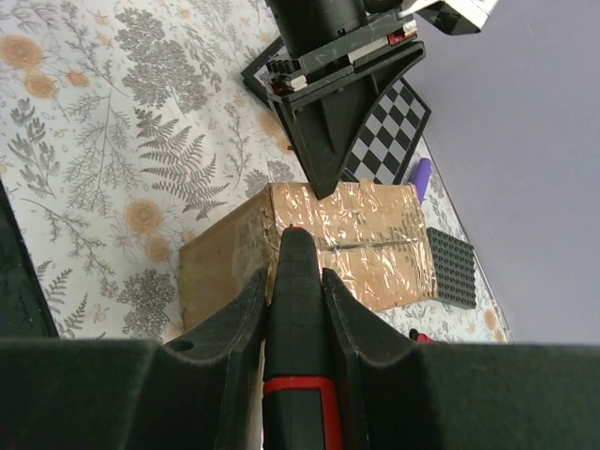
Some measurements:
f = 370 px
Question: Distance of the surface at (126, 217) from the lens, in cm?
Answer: 40.8cm

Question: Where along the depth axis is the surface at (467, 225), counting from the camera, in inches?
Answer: 31.1in

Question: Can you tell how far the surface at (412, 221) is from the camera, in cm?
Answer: 33.7cm

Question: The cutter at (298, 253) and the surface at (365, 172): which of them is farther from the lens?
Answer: The surface at (365, 172)

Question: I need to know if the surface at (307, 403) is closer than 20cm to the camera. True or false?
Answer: True

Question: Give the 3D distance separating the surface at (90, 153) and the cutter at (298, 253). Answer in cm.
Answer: 35.9cm

